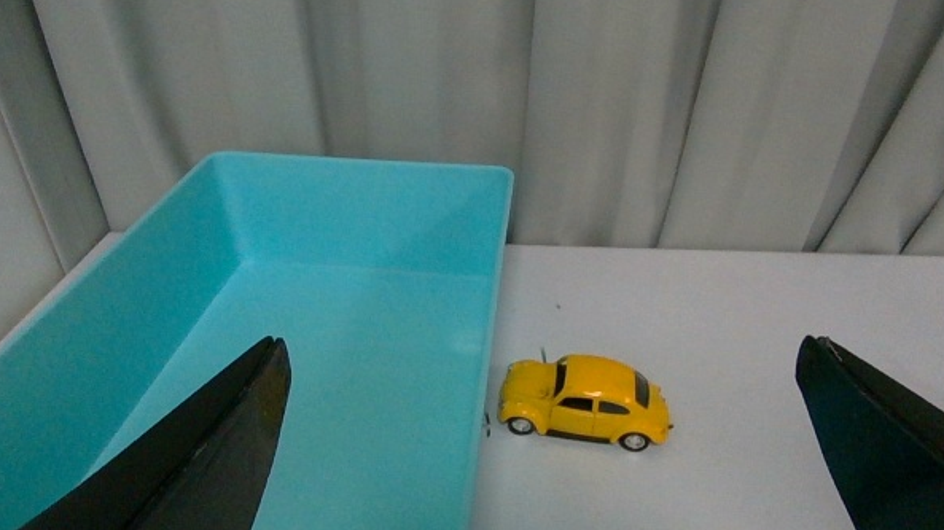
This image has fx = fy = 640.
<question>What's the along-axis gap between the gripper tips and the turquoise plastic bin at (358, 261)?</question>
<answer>36.4 centimetres</answer>
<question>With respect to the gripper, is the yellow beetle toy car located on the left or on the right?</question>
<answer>Right</answer>
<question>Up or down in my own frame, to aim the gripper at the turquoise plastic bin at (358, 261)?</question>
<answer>Down</answer>
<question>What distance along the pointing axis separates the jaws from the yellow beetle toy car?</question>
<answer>19.3 centimetres</answer>
